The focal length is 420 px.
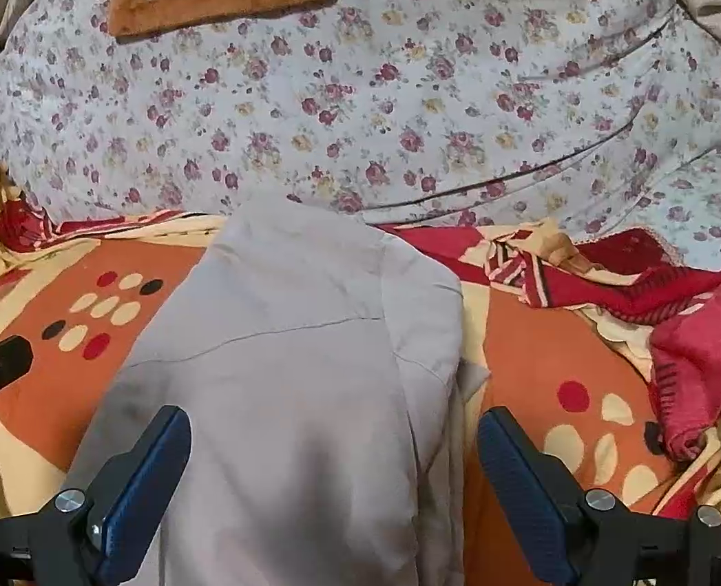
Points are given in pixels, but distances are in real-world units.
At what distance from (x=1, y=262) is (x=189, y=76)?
432 mm

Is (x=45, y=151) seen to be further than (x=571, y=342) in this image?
Yes

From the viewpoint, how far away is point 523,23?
0.469m

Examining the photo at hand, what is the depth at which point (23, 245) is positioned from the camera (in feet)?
1.805

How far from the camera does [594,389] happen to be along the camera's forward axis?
0.294m

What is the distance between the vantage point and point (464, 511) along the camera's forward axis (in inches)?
8.70

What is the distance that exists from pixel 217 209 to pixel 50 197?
0.362 m

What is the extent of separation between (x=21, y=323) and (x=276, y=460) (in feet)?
1.307

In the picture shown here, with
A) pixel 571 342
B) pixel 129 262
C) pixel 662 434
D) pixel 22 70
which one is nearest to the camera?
pixel 662 434

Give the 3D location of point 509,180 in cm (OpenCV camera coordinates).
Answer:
(18.8, -14.0, 49.8)

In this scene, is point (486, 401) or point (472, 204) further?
point (472, 204)

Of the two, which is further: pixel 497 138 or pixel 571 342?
pixel 497 138

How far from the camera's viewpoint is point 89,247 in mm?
535

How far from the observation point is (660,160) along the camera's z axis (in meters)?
0.463

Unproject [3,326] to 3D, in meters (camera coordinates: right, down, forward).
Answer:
(-0.423, 0.039, 0.373)

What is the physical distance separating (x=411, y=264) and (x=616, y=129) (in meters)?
0.404

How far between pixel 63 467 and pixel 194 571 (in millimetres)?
179

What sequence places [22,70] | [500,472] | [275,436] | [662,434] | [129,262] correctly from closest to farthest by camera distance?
[500,472]
[275,436]
[662,434]
[129,262]
[22,70]

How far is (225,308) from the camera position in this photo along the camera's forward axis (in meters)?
0.269

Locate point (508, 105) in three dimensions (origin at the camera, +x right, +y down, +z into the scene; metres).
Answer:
(0.195, -0.242, 0.491)

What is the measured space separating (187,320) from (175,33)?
1.707ft

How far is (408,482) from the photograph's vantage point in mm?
170

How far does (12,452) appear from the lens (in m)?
0.250
